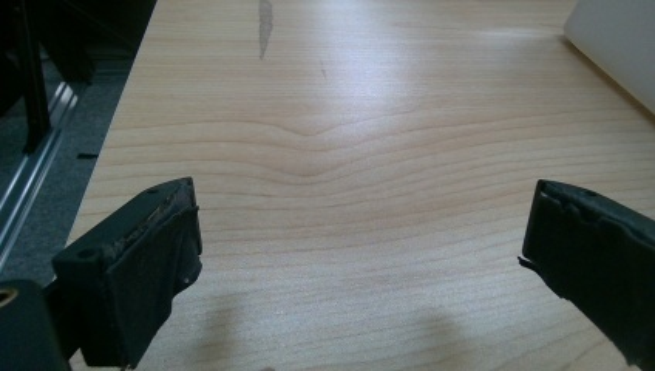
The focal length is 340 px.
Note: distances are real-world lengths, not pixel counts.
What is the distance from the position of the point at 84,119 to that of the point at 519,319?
4.156 feet

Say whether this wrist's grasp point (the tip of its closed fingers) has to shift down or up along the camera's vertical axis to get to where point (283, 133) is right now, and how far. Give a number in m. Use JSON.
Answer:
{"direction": "up", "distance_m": 0.032}

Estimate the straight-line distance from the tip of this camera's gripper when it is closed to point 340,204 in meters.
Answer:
0.021

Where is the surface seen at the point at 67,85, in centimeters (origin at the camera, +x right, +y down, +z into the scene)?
(-88.9, -34.1, 113.4)

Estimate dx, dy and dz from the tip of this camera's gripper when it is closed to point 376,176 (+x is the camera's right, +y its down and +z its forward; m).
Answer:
(0.011, -0.011, 0.032)

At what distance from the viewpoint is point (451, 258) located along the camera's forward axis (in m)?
0.123

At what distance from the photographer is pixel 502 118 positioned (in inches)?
6.98

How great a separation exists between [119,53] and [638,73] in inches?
57.79

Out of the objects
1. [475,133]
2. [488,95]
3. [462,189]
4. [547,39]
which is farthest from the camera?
[547,39]

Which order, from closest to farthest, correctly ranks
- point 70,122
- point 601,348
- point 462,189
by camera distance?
point 601,348 → point 462,189 → point 70,122

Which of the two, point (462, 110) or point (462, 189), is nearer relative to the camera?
point (462, 189)

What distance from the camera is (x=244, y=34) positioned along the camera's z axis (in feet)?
0.686

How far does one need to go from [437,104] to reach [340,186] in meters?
0.080

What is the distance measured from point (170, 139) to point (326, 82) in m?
0.086

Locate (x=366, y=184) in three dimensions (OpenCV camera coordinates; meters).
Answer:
(0.017, 0.000, 0.142)

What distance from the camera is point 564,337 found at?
4.28 inches

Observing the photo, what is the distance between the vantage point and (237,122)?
159 millimetres

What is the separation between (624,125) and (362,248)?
170 millimetres

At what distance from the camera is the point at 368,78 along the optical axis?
0.190 m

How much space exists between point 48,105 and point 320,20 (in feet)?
4.044

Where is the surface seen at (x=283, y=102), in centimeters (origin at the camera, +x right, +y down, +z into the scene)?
(-2.3, -4.2, 17.1)

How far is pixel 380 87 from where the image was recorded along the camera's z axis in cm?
18.5

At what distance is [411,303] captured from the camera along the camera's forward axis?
11.2 centimetres

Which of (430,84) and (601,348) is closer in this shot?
(601,348)

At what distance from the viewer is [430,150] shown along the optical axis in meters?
0.158

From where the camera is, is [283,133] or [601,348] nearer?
[601,348]

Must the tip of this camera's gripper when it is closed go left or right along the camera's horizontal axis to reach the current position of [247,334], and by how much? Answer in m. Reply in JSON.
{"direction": "left", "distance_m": 0.034}
